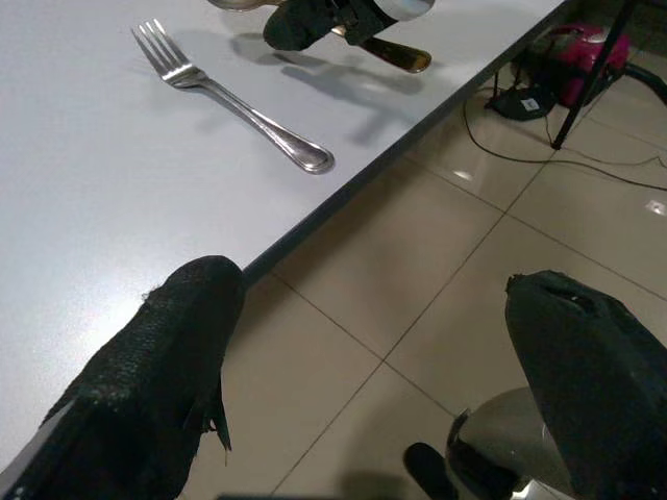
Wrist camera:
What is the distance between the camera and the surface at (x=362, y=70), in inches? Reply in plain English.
That's 11.2 inches.

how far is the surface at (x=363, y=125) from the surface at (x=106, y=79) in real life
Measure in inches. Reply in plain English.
approx 6.9 inches

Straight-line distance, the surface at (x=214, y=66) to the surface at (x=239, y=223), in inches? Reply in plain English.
It's about 5.2 inches.

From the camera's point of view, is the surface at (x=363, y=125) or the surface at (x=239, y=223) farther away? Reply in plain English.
The surface at (x=363, y=125).

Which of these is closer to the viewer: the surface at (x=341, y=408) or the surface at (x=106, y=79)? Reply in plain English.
Looks like the surface at (x=106, y=79).

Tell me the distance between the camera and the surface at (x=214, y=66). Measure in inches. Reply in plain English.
Roughly 11.3 inches.

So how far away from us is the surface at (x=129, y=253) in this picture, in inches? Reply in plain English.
The depth is 8.3 inches.

